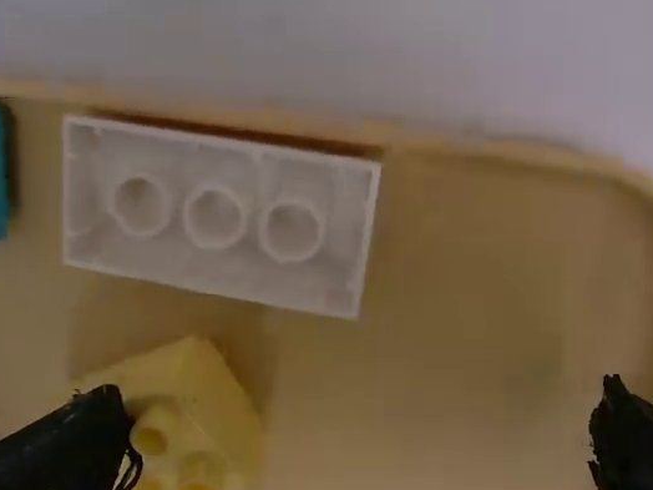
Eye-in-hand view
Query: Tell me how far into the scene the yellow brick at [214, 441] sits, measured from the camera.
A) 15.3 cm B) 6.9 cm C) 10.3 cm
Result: C)
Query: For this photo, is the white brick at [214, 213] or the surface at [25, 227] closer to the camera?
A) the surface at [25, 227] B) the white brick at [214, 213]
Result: B)
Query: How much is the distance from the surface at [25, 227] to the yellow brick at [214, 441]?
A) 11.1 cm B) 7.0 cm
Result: B)
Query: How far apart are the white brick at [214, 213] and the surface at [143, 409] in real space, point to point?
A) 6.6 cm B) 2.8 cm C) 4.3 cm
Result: C)
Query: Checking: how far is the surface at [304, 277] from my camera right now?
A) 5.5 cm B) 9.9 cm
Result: B)
